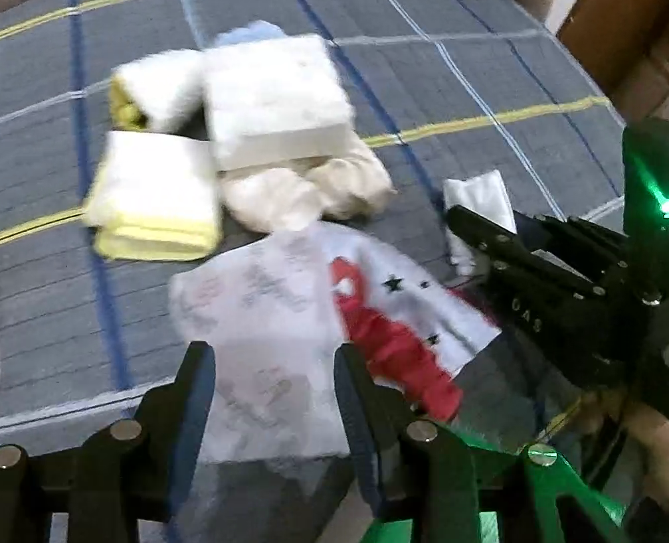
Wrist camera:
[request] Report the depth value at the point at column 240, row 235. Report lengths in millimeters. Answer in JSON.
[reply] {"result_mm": 216}
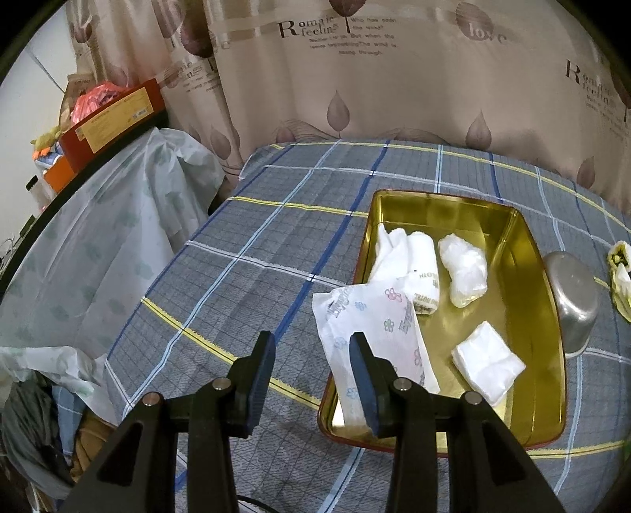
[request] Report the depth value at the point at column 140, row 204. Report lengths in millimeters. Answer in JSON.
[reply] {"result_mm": 550}
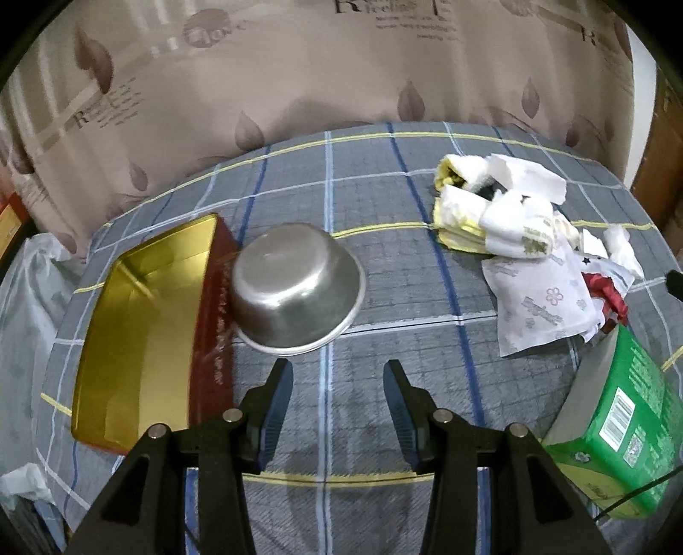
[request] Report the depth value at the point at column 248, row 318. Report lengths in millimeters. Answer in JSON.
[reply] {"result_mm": 191}
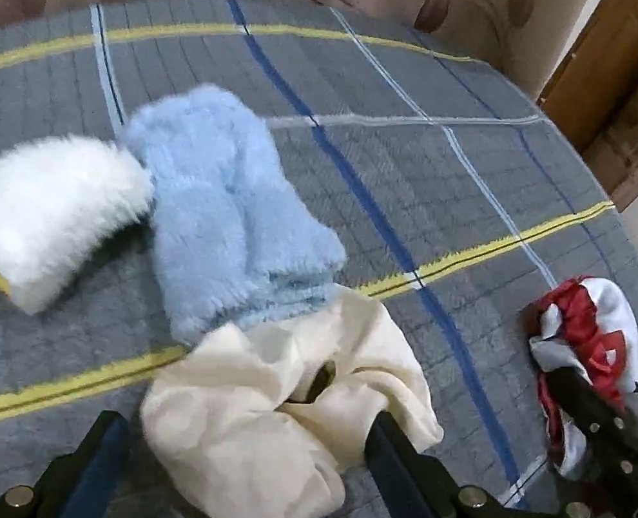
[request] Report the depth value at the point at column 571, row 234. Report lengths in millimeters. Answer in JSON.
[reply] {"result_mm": 263}
